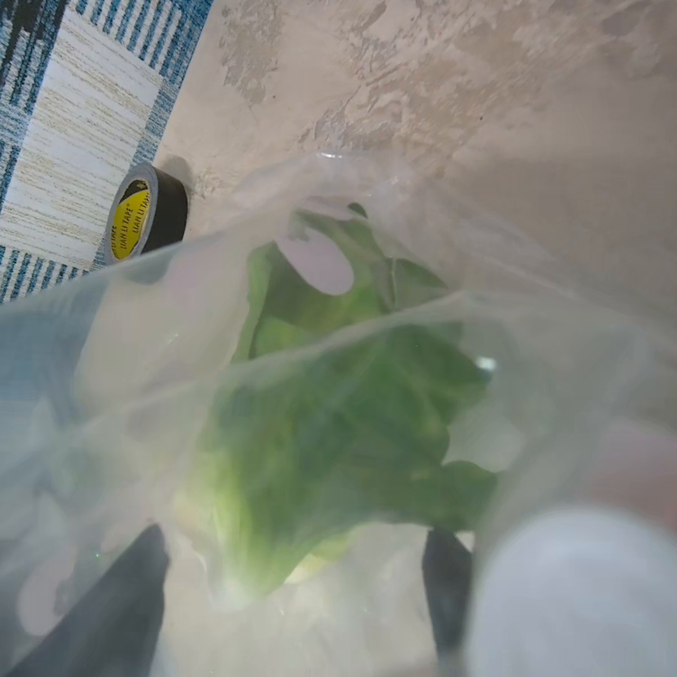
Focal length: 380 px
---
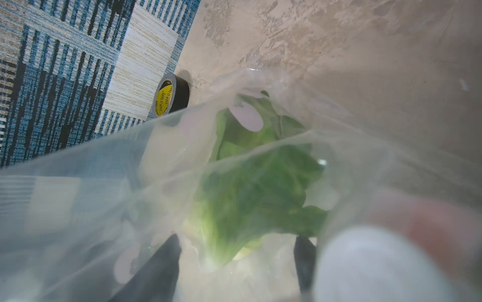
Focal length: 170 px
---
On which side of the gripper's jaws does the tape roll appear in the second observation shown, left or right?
Left.
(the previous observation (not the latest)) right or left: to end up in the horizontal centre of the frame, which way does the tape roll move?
Right.
